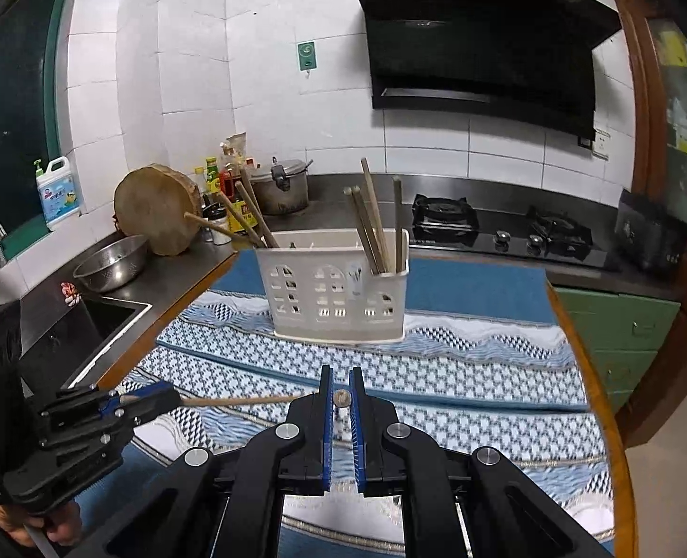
range to point (268, 109) ... 107.1 centimeters
closest between point (568, 378) and point (549, 266) ... point (568, 378)
point (205, 138) vs point (176, 301) nearer ... point (176, 301)
point (120, 420) distance from viewpoint ... 12.3 centimeters
point (559, 305) camera range ... 44.8 centimeters
point (559, 305) to point (268, 109) straight line ... 123.2 centimeters
